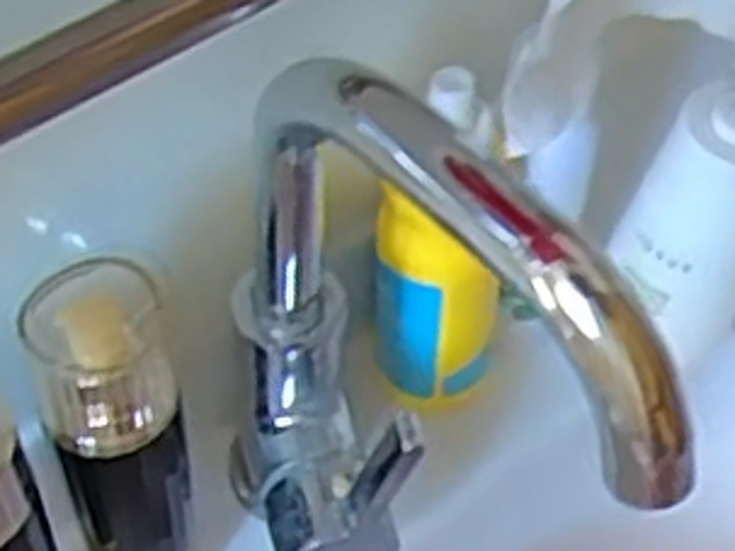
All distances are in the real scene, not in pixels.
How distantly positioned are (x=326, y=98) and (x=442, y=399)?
9.16 inches

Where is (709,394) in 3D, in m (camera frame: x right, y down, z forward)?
(0.153, 0.053, 0.635)

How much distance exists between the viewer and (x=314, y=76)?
38.3cm

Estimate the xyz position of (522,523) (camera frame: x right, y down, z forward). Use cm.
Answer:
(6.6, 10.6, 59.6)

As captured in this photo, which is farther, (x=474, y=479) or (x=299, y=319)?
(x=474, y=479)

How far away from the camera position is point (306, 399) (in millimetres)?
498

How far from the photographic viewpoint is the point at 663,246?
1.845ft

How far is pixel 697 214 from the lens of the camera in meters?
0.547

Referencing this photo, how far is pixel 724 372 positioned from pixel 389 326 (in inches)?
6.26

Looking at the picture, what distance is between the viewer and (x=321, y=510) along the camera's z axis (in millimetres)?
482

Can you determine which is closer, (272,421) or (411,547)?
(272,421)

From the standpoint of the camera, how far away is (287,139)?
0.392 metres

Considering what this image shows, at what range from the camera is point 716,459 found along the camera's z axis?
2.083ft

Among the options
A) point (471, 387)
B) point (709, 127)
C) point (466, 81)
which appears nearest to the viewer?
point (466, 81)

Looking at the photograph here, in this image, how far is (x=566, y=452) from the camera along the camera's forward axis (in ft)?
1.926

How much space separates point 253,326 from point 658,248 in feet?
0.602

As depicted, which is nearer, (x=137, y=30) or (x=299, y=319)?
(x=137, y=30)

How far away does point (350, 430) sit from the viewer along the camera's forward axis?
19.56 inches

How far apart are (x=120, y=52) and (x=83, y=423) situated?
145 mm

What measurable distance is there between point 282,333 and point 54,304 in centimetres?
8.8

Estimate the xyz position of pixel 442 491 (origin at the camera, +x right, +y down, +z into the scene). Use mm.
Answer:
(30, 87, 557)

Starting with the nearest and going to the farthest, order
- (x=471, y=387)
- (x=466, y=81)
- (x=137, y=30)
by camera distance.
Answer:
(x=137, y=30) < (x=466, y=81) < (x=471, y=387)

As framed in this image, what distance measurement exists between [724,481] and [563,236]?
0.324 metres
